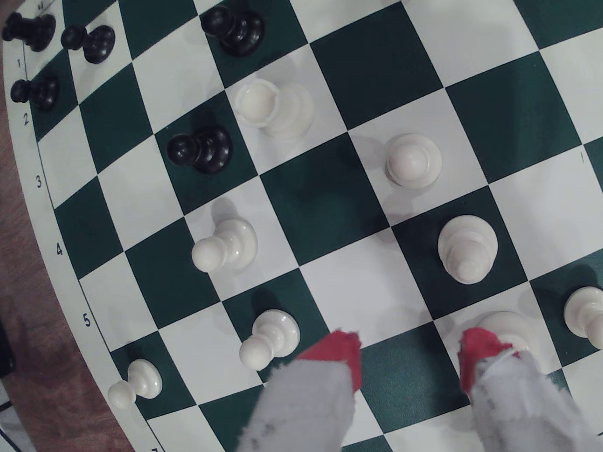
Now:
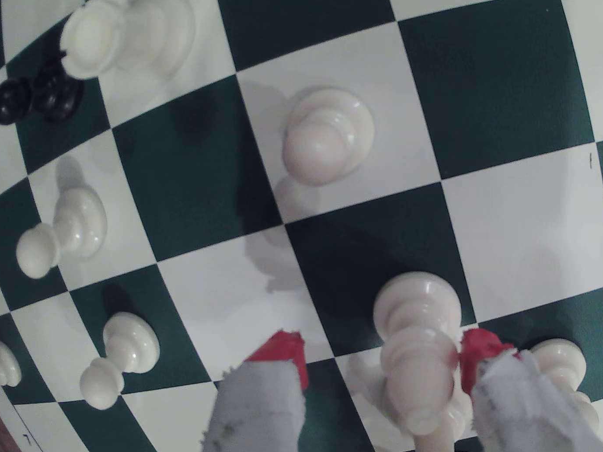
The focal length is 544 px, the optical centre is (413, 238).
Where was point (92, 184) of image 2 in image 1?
[244, 215]
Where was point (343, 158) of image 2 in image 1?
[425, 162]
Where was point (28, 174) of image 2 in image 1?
[184, 214]
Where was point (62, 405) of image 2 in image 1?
[202, 406]
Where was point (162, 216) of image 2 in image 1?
[302, 232]
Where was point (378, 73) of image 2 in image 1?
[438, 121]
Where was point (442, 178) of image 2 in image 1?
[489, 182]
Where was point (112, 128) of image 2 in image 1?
[259, 174]
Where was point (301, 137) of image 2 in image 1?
[399, 153]
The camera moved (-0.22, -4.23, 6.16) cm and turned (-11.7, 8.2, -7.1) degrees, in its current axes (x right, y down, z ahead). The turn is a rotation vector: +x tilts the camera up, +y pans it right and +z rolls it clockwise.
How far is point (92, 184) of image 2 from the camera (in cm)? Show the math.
In image 1: (244, 215)
Lens distortion: too large to triangulate
Depth ≈ 11.9 cm
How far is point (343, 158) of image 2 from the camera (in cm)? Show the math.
In image 1: (425, 162)
Lens distortion: small
Corrected for the turn = (425, 162) rotated by (11.7, -8.2, 7.1) degrees = (362, 40)
Shift in y = 40 - 158 = -118 px
Pixels from centre = 40 - 238 = -198 px
Depth = (focal length * move down - pixels from centre * move ahead) / shift = (544 * (-4.23) - (-198) * 6.16) / (-118) = (-2301.12 - (-1219.68)) / (-118) = -1081.44 / (-118) = 9.2 cm
